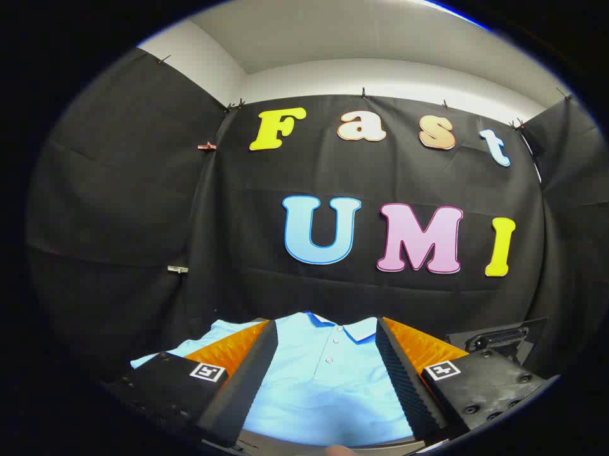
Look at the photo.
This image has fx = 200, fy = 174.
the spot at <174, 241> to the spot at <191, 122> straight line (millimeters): 673
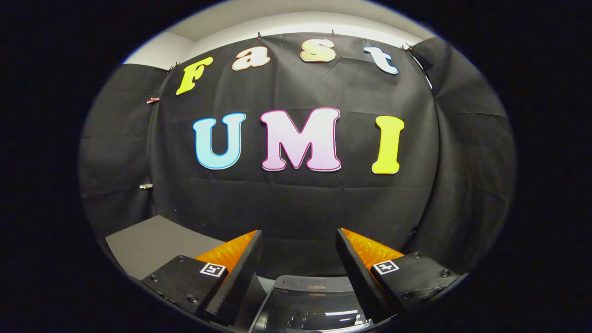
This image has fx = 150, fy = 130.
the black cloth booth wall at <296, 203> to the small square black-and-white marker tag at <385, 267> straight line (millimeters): 609
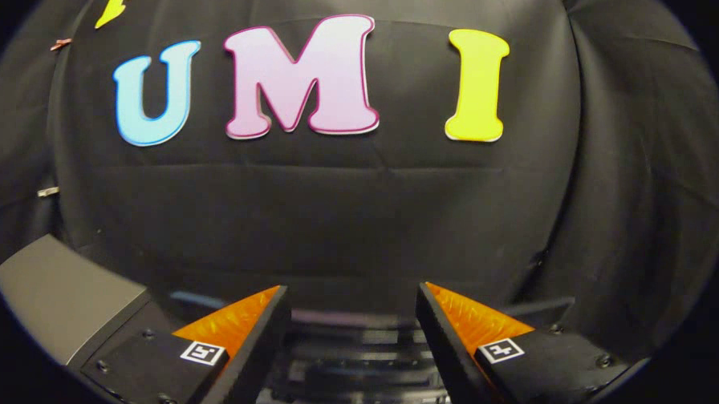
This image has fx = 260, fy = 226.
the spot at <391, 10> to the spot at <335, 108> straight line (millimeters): 303
